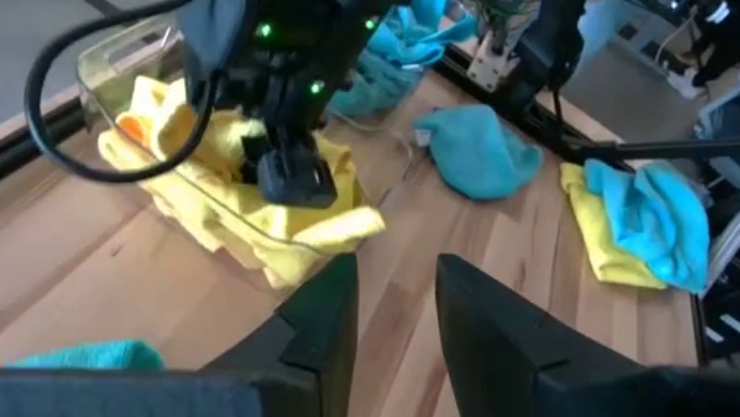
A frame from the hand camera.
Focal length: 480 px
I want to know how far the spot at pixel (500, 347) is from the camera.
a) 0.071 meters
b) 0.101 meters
a

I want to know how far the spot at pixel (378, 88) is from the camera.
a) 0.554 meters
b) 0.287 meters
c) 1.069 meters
a

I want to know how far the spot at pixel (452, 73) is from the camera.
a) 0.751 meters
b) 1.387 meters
a

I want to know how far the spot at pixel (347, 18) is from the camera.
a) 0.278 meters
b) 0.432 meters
a

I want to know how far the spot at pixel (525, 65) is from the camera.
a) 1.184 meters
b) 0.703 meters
b

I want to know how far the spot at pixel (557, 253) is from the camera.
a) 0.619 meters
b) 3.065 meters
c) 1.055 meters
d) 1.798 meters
a

